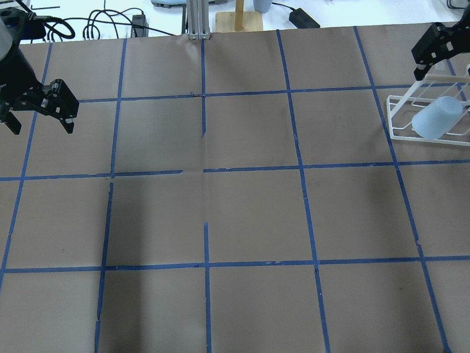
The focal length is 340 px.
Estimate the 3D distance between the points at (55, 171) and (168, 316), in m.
0.475
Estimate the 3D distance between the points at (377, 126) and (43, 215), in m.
0.895
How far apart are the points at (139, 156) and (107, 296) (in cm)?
35.7
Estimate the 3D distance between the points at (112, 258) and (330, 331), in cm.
50.3
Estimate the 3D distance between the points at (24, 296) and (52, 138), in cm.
41.4
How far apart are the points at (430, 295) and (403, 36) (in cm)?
75.1
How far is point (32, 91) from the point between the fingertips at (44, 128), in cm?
10.6
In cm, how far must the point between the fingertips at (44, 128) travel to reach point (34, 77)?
12.2
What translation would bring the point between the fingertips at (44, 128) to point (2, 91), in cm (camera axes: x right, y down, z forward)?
0.4, -3.0, -13.2
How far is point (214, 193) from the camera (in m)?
0.857
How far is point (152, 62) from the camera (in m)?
1.042
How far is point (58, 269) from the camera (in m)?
0.798
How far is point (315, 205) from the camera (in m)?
0.832
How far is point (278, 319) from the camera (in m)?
0.730
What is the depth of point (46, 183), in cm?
90.0
